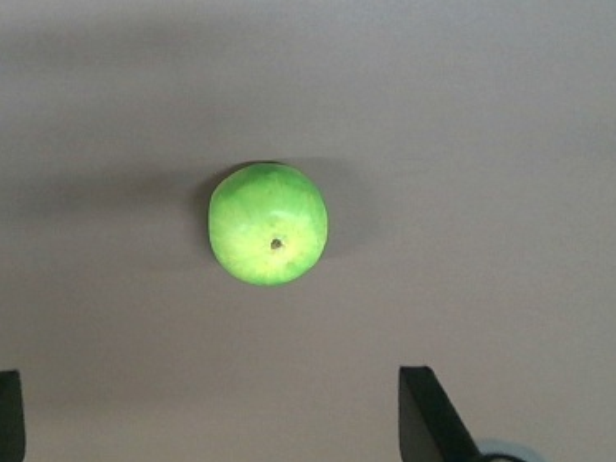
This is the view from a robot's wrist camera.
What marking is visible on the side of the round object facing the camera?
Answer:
A small dark spot
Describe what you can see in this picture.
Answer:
A round green object that looks like a fruit, such as a lime or a green apple, rests on a plain greyish surface. Soft shadows fall around it and across the left side. Dark gripper parts poke in at the lower edge of the view.
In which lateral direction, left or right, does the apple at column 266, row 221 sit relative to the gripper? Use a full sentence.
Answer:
In the photo, the apple at column 266, row 221 is found to the right of the gripper.
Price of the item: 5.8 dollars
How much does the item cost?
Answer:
The item costs 5.8 dollars.
